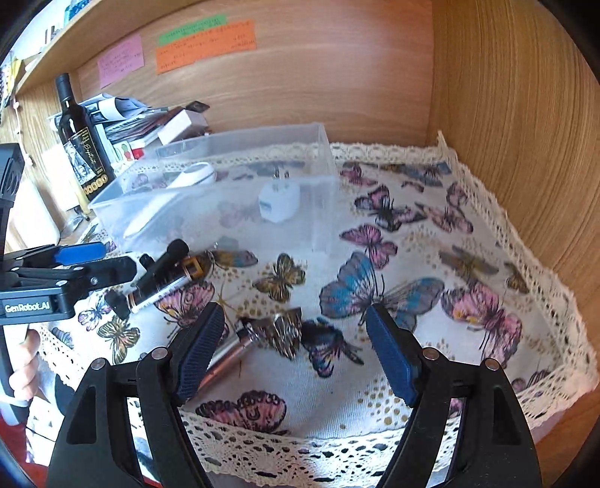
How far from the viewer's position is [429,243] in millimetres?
195

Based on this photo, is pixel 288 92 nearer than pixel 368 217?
No

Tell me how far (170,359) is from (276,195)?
0.13m

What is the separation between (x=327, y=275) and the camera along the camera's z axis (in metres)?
0.18

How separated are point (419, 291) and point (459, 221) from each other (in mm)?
141

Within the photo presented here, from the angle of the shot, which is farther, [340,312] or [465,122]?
[465,122]

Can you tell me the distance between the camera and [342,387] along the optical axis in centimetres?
11.7

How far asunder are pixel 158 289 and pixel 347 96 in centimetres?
40.5

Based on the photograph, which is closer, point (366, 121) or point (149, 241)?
point (149, 241)

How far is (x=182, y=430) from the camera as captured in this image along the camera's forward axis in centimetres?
4.3

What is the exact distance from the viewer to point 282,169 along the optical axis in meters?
0.32

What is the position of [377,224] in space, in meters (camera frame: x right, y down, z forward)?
(0.085, -0.026, 0.226)

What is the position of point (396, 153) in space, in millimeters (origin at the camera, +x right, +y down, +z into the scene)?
(163, -152, 321)

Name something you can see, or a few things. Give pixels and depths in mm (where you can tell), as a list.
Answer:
- wine bottle [81,139]
- wooden back wall [300,75]: 318 mm
- clear plastic box [210,222]
- dark cap [178,249]: 186 mm
- white plug adapter [279,201]: 168 mm
- black microphone [165,263]: 179 mm

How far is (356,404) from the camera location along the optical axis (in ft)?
0.34

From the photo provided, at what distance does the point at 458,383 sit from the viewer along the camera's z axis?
0.179 feet

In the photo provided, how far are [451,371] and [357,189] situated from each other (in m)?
0.24

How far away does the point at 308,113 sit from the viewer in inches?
14.52
